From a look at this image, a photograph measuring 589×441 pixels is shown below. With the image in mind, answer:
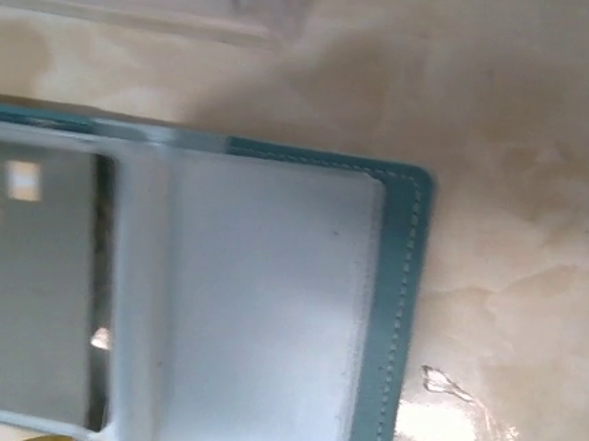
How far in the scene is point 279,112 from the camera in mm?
153

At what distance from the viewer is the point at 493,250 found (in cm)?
14.5

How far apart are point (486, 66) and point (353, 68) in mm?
34

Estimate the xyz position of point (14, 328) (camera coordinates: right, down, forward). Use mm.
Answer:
(-84, 33, 169)

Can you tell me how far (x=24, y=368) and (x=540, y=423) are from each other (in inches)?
6.15

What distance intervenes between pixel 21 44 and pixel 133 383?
104mm

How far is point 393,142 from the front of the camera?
14.7cm

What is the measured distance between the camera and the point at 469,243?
0.146m

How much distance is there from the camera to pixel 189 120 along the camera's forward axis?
159mm

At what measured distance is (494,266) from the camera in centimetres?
14.6

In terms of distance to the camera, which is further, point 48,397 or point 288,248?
point 48,397

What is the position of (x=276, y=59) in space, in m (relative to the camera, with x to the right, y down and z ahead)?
(-0.005, -0.043, 0.151)

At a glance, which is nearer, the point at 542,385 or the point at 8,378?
the point at 542,385

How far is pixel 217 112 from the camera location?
15.6 cm

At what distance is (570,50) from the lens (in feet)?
0.439

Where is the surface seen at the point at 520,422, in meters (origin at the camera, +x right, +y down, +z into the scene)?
(0.066, 0.059, 0.150)

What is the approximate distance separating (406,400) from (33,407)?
0.115 metres

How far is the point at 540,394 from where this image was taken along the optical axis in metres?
0.148

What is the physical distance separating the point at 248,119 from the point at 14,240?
7.8 cm

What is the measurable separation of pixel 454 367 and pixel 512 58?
8.6 centimetres
